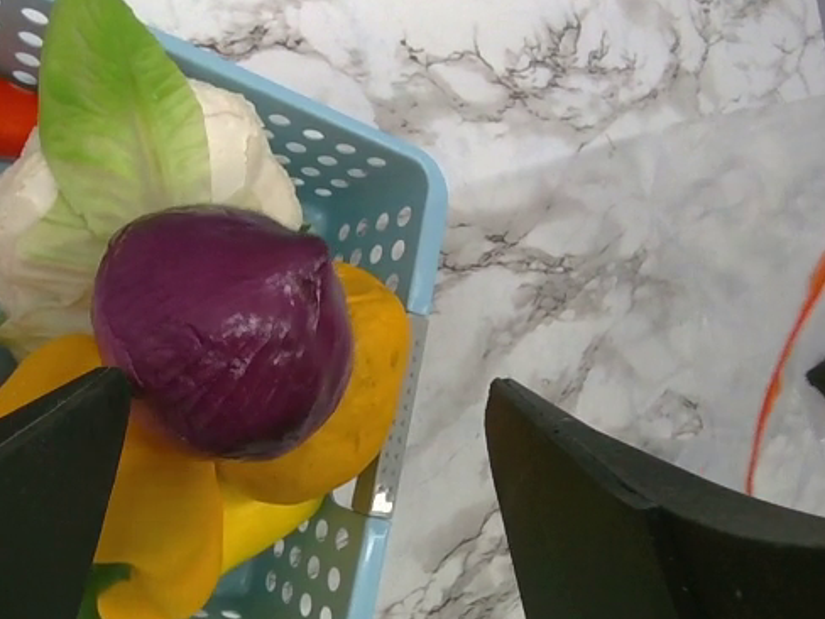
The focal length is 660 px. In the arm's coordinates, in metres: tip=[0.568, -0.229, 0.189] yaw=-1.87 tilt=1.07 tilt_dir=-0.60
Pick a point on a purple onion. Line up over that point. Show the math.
Purple onion: at (225, 323)
Spot straight below the gripper: (280, 395)
Offset right in the image ≈ -0.014 m
Offset up in the image ≈ 0.016 m
Image right, in the arm's axes = (cos(yaw), sin(yaw)) = (cos(-1.87), sin(-1.87)) = (-0.295, -0.956)
Image up, in the arm's axes = (-sin(yaw), cos(yaw)) = (0.956, -0.295)
Move = offset right · image right + offset up · image up = -0.014 · (-0.295, -0.956) + 0.016 · (0.956, -0.295) = (0.019, 0.009) m
New position = tip + move = (0.568, -0.229) + (0.019, 0.009) = (0.587, -0.220) m
Length of the move = √(0.019² + 0.009²) = 0.021 m
Lined up before the move (within 0.02 m)? 0.021 ≥ 0.02, so no
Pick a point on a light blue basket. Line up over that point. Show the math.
Light blue basket: at (367, 178)
Spot straight below the gripper: (280, 395)
Offset right in the image ≈ 0.080 m
Offset up in the image ≈ 0.093 m
Image right, in the arm's axes = (cos(yaw), sin(yaw)) = (cos(-1.87), sin(-1.87)) = (-0.295, -0.956)
Image up, in the arm's axes = (-sin(yaw), cos(yaw)) = (0.956, -0.295)
Move = offset right · image right + offset up · image up = 0.080 · (-0.295, -0.956) + 0.093 · (0.956, -0.295) = (0.065, -0.104) m
New position = tip + move = (0.568, -0.229) + (0.065, -0.104) = (0.633, -0.333) m
Length of the move = √(0.065² + (-0.104)²) = 0.123 m
Lined up before the move (within 0.02 m)? 0.123 ≥ 0.02, so no
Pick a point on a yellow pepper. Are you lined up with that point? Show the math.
Yellow pepper: at (147, 526)
Spot straight below the gripper: (280, 395)
Offset right in the image ≈ -0.026 m
Offset up in the image ≈ -0.032 m
Image right, in the arm's axes = (cos(yaw), sin(yaw)) = (cos(-1.87), sin(-1.87)) = (-0.295, -0.956)
Image up, in the arm's axes = (-sin(yaw), cos(yaw)) = (0.956, -0.295)
Move = offset right · image right + offset up · image up = -0.026 · (-0.295, -0.956) + (-0.032) · (0.956, -0.295) = (-0.023, 0.034) m
New position = tip + move = (0.568, -0.229) + (-0.023, 0.034) = (0.545, -0.195) m
Length of the move = √((-0.023)² + 0.034²) = 0.041 m
Lined up (within 0.02 m)? 0.041 ≥ 0.02, so no
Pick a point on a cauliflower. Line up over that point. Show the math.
Cauliflower: at (131, 127)
Spot straight below the gripper: (280, 395)
Offset right in the image ≈ -0.028 m
Offset up in the image ≈ 0.080 m
Image right, in the arm's axes = (cos(yaw), sin(yaw)) = (cos(-1.87), sin(-1.87)) = (-0.295, -0.956)
Image up, in the arm's axes = (-sin(yaw), cos(yaw)) = (0.956, -0.295)
Move = offset right · image right + offset up · image up = -0.028 · (-0.295, -0.956) + 0.080 · (0.956, -0.295) = (0.085, 0.003) m
New position = tip + move = (0.568, -0.229) + (0.085, 0.003) = (0.653, -0.226) m
Length of the move = √(0.085² + 0.003²) = 0.085 m
Lined up before the move (within 0.02 m)? 0.085 ≥ 0.02, so no
